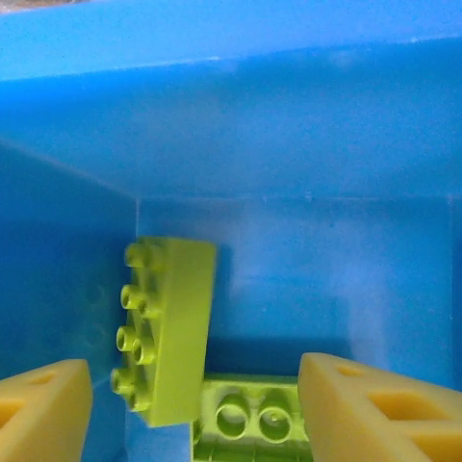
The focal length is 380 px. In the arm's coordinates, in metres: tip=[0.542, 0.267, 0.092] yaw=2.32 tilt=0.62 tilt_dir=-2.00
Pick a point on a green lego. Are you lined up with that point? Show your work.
Green lego: pixel (169, 327)
Spot straight below the gripper: (232, 336)
Error right in the image ≈ -0.017 m
Error up in the image ≈ 0.007 m
Image right, in the arm's axes = (cos(yaw), sin(yaw)) = (cos(2.32), sin(2.32)) = (-0.681, 0.732)
Image up, in the arm's axes = (-sin(yaw), cos(yaw)) = (-0.732, -0.681)
Move = error right × image right + error up × image up = -0.017 × (-0.681, 0.732) + 0.007 × (-0.732, -0.681) = (0.006, -0.017) m
Goal = tip + move = (0.542, 0.267) + (0.006, -0.017) = (0.548, 0.250) m
Length of the move = √(0.006² + (-0.017)²) = 0.018 m
Lined up (within 0.02 m)? 0.018 < 0.02, so yes
